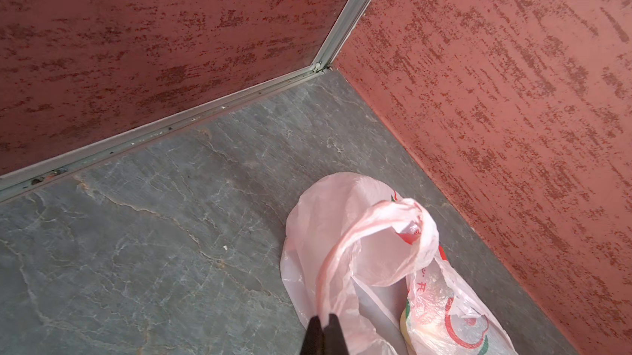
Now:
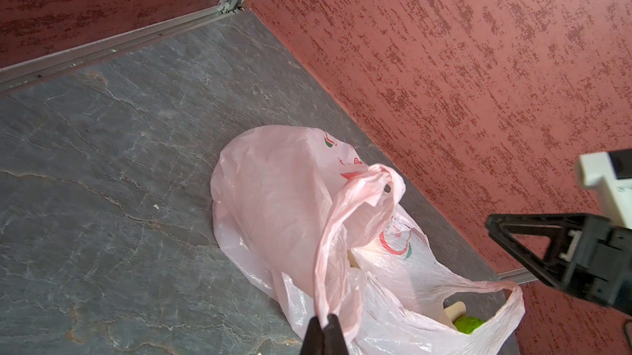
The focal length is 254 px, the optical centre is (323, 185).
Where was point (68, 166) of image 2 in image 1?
[170, 205]
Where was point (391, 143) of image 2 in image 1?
[471, 205]
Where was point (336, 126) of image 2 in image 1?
[407, 181]
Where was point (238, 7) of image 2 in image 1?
[327, 67]
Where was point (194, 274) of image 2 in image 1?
[243, 318]
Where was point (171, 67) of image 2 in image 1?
[261, 124]
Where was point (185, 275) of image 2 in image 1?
[236, 317]
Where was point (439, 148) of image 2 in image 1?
[533, 220]
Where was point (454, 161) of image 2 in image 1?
[555, 238]
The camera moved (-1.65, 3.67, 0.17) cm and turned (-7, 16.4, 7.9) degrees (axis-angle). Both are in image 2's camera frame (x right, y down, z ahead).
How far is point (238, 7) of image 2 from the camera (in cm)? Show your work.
Same point in image 1: (327, 67)
Lens distortion: small, but non-square pixels can throw off triangulation
Estimated depth ≈ 60.4 cm
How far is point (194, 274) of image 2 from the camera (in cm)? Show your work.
Same point in image 1: (243, 318)
Lens distortion: small, but non-square pixels can throw off triangulation
Estimated depth ≈ 27.1 cm
